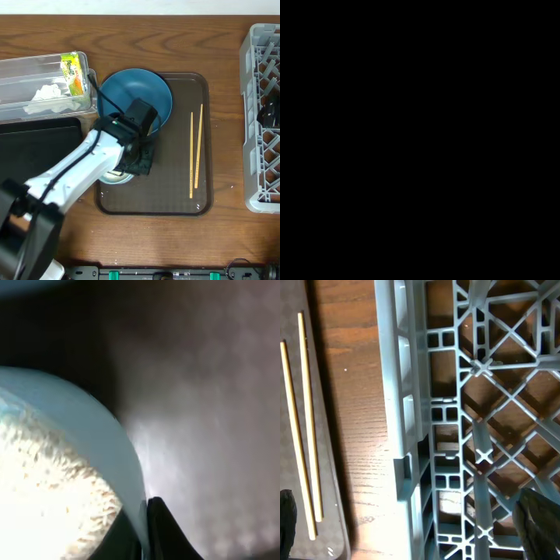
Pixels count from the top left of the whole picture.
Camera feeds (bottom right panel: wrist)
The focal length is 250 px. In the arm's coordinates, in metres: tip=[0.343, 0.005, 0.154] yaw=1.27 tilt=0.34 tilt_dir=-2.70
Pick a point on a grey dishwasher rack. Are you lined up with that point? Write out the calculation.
Grey dishwasher rack: pixel (411, 397)
Where the gripper would land: (440, 425)
Gap right in the picture ≈ -0.015 m
Gap up in the picture ≈ 0.034 m
Picture right, in the arm's axes = (cos(yaw), sin(yaw)) = (cos(1.27), sin(1.27)) = (0.296, 0.955)
Picture up, in the arm's axes = (-sin(yaw), cos(yaw)) = (-0.955, 0.296)
Move = gap right × picture right + gap up × picture up = -0.015 × (0.296, 0.955) + 0.034 × (-0.955, 0.296) = (-0.037, -0.004) m
Target = tip + move = (0.343, 0.005) + (-0.037, -0.004) = (0.306, 0.001) m
Length of the move = √((-0.037)² + (-0.004)²) = 0.037 m
Lined up (within 0.02 m)? 0.037 ≥ 0.02, so no
